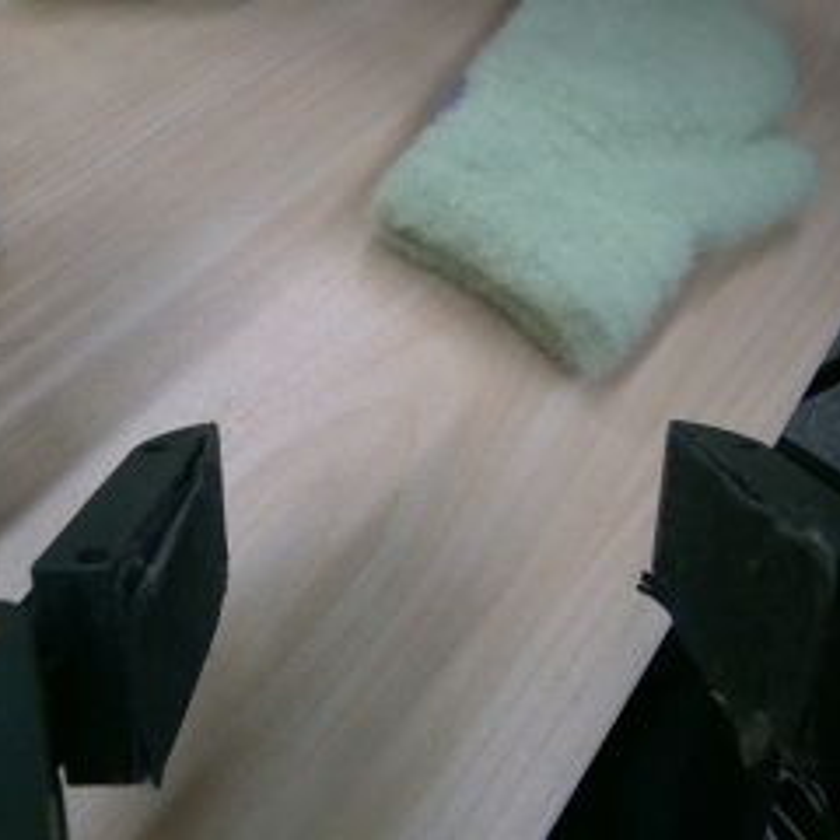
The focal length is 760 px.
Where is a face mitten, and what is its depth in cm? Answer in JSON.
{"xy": [603, 162], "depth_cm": 15.6}
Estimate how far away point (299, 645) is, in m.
0.119
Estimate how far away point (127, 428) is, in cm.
12.9
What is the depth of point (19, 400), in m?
0.127
